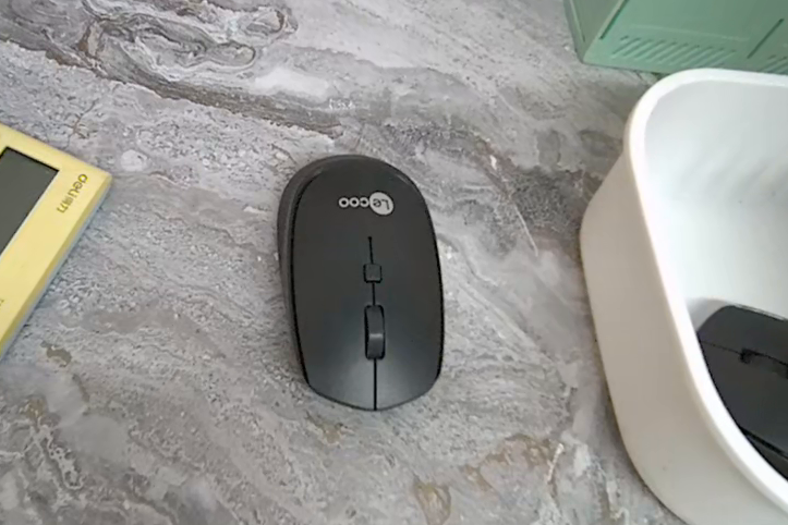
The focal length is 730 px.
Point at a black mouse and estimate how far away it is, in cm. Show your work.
Location: (356, 223)
Edges: (346, 154), (378, 408)
Apparent span = √((378 − 346)² + (408 − 154)²) = 256 px
Real span ≈ 8.9 cm
Depth = focal length × real span ÷ apparent span = 730 × 8.9 ÷ 256 = 25.4 cm
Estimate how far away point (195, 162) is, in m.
0.303
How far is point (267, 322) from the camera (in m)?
0.274
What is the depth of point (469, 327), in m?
0.286
